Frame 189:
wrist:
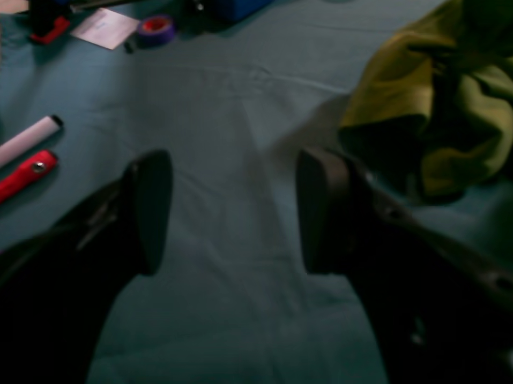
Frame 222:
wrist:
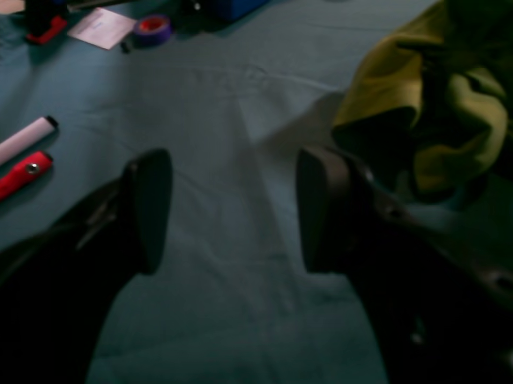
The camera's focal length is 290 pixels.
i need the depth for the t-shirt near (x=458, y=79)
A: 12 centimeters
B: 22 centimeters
B
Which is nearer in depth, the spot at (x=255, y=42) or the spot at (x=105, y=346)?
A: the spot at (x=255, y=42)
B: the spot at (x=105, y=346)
B
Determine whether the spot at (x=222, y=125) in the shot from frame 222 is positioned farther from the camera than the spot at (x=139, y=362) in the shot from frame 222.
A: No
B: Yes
B
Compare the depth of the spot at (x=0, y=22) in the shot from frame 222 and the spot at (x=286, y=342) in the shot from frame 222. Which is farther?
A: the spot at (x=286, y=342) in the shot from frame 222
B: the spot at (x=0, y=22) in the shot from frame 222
B
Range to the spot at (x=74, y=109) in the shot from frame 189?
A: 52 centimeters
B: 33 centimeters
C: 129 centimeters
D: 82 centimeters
B
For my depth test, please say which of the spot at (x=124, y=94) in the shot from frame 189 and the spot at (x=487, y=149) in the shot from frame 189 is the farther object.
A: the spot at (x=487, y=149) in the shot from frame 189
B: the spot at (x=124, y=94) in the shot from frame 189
B
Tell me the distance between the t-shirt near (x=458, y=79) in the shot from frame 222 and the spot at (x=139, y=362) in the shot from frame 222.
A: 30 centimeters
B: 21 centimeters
A
